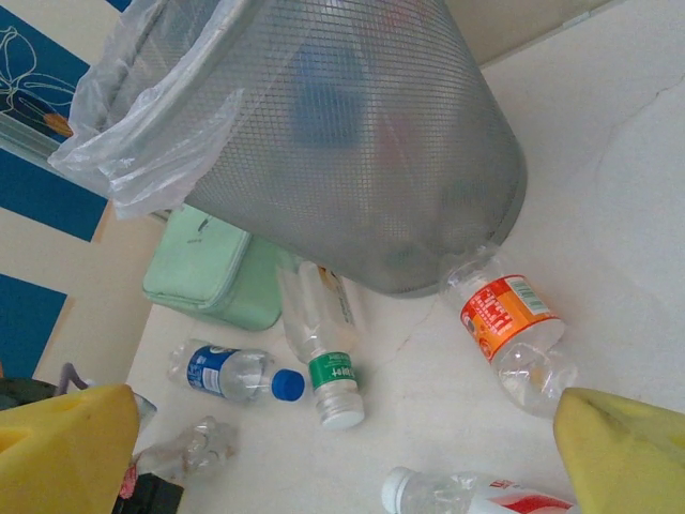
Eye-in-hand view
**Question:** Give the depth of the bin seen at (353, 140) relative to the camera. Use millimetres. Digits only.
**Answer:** 230

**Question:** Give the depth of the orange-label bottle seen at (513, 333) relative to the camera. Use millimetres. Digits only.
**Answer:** 266

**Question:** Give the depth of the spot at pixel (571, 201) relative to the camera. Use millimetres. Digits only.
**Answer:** 337

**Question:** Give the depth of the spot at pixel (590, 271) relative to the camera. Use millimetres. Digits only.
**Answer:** 305

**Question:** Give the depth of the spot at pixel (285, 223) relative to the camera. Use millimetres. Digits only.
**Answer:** 276

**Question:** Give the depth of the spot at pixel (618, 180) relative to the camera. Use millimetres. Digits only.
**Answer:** 319

